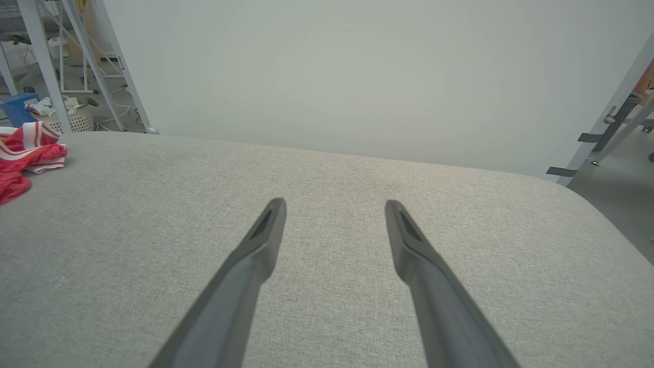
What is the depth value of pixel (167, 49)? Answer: Pixel (167, 49) sits about 25.1 in away.
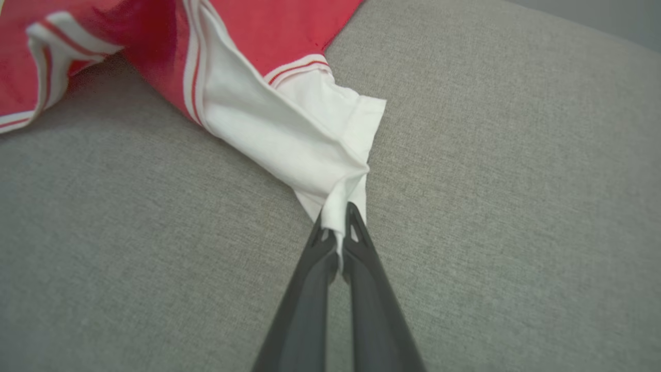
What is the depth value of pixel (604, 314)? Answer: Pixel (604, 314) sits about 4.9 in away.
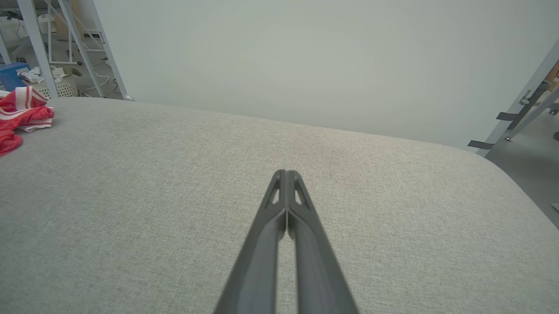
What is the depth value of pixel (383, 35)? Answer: Pixel (383, 35) sits about 19.2 in away.
